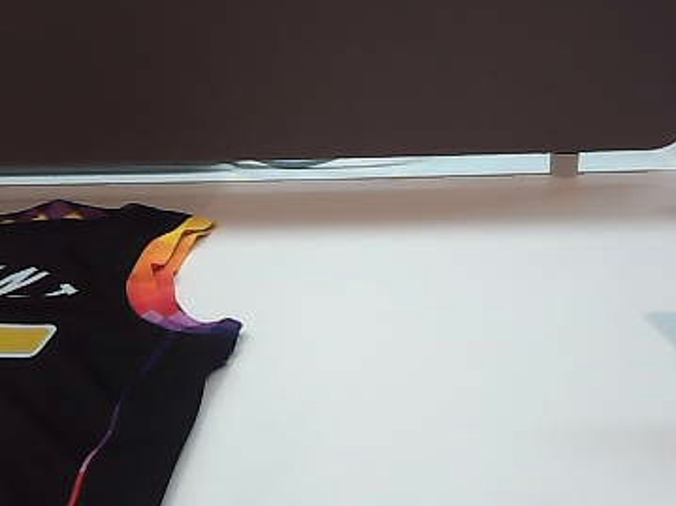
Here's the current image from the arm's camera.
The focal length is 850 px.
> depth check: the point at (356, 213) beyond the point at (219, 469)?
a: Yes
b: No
a: Yes
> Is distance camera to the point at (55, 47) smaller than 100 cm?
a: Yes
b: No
a: Yes
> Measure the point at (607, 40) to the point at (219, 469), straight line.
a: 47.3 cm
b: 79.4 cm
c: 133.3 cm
a: 47.3 cm
